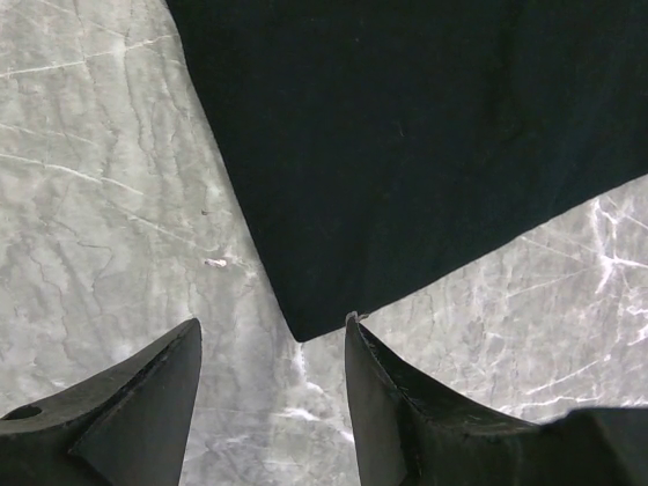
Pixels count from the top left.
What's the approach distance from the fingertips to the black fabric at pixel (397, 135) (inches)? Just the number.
3.2
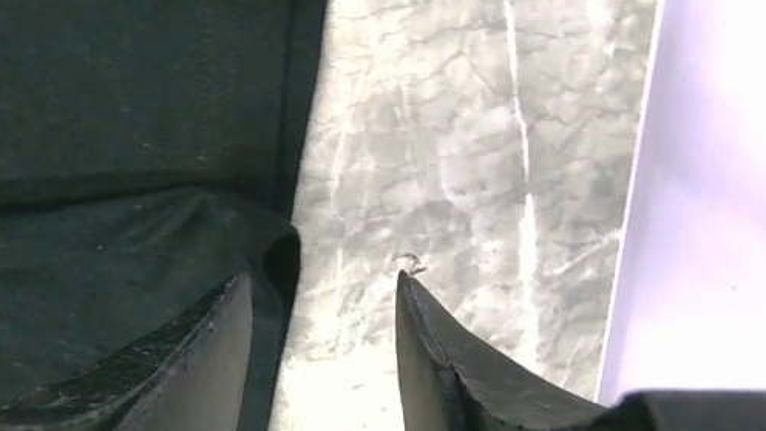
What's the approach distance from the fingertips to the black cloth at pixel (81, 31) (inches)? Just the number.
1.9
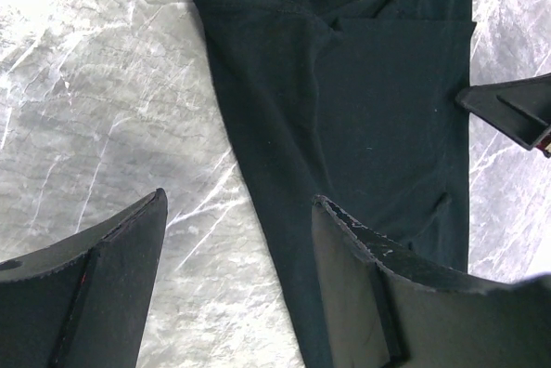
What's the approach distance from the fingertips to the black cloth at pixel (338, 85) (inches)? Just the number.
5.6
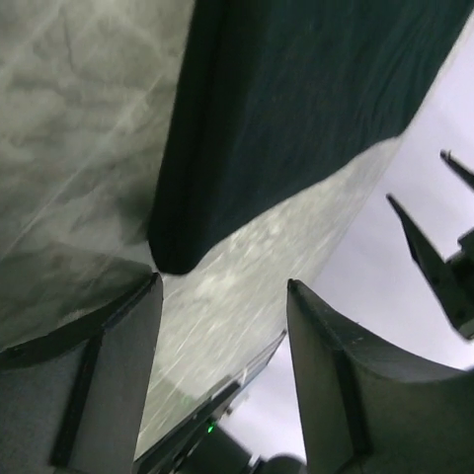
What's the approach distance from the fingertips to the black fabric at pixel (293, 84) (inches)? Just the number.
1.6
